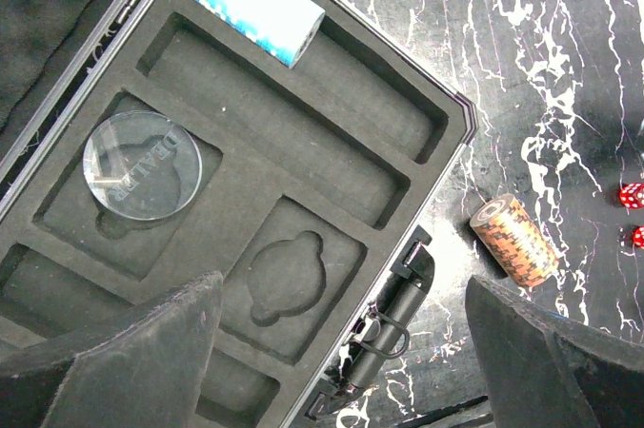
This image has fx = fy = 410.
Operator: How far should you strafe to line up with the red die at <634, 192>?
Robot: 25.8cm to the right
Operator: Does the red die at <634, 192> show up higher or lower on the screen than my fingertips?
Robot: higher
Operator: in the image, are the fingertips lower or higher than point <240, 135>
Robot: lower
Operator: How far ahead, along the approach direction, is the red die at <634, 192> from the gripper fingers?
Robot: approx. 17.8cm
